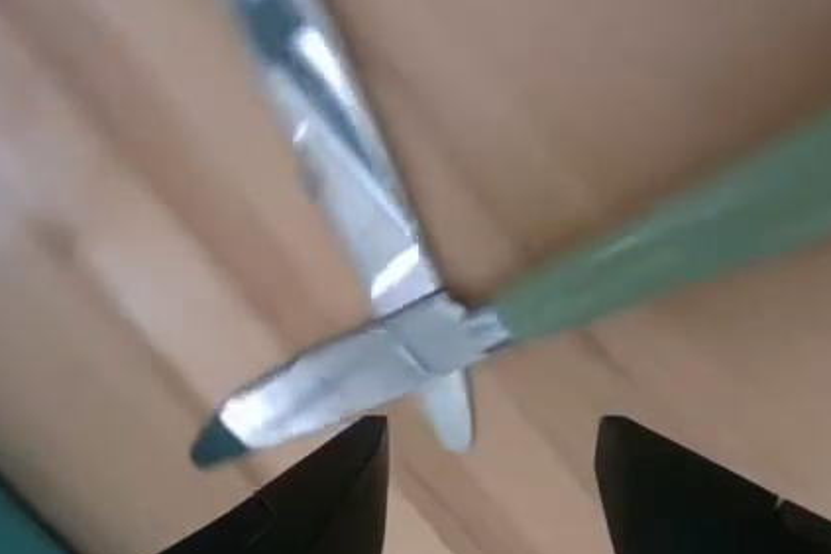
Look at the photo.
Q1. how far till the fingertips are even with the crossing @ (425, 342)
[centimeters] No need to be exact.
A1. 5 centimeters.

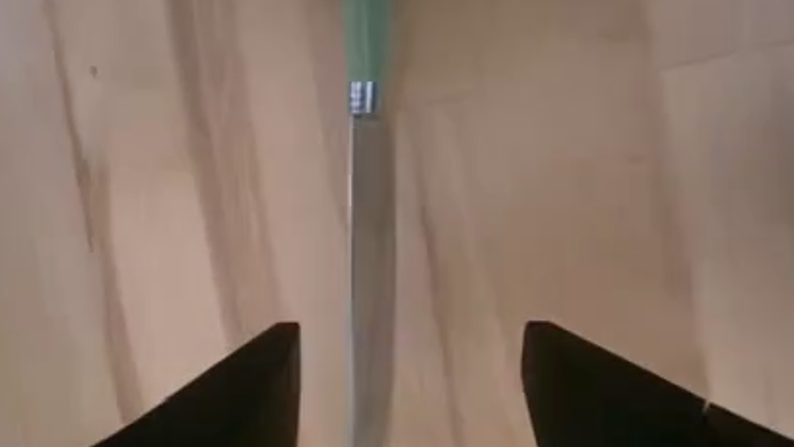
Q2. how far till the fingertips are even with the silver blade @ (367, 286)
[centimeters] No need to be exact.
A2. 8 centimeters.

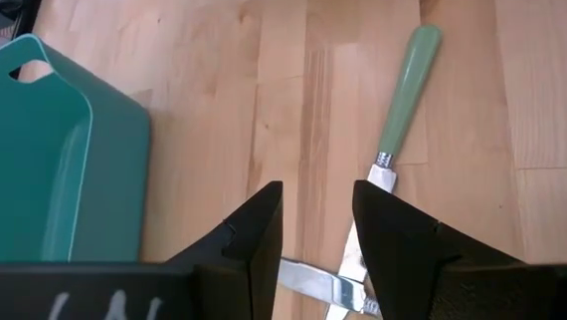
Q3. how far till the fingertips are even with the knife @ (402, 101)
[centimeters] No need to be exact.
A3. 13 centimeters.

